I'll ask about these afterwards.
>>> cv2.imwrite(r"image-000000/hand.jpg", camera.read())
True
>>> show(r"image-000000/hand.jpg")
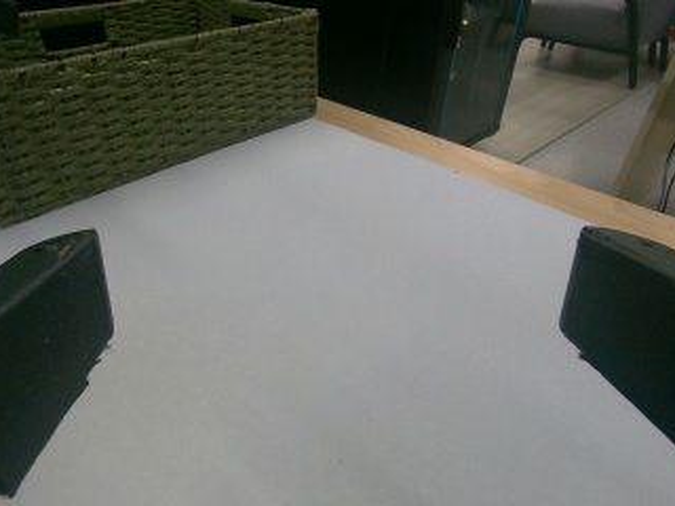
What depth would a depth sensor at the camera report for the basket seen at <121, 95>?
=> 0.385 m
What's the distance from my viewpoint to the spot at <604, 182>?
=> 1.839 m
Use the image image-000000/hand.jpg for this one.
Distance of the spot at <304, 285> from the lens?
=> 0.325 m
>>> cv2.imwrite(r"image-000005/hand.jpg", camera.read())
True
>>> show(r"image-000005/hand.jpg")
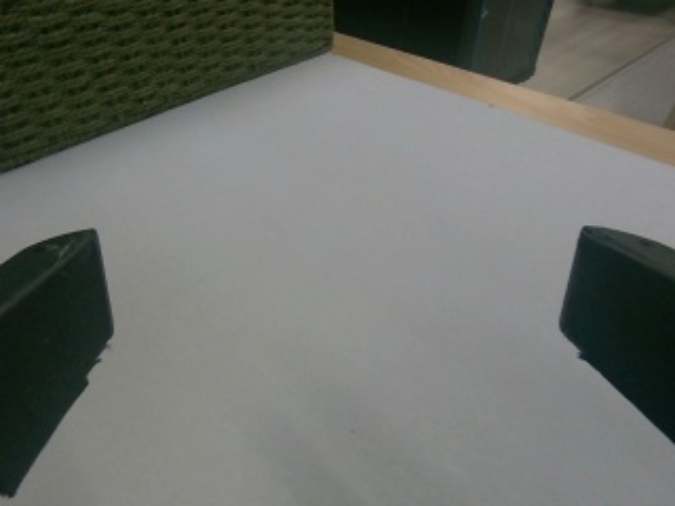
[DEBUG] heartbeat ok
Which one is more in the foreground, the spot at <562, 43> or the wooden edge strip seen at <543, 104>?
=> the wooden edge strip seen at <543, 104>
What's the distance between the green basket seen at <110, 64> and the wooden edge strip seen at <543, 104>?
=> 0.398 m
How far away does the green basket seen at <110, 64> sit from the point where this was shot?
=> 0.354 m
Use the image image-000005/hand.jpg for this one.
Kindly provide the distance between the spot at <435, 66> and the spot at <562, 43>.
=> 2.279 m
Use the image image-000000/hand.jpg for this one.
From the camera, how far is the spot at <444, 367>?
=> 0.271 m
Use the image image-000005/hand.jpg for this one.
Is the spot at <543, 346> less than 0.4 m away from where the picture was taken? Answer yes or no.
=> yes
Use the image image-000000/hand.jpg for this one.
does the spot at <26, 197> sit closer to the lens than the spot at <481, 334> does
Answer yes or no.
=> no
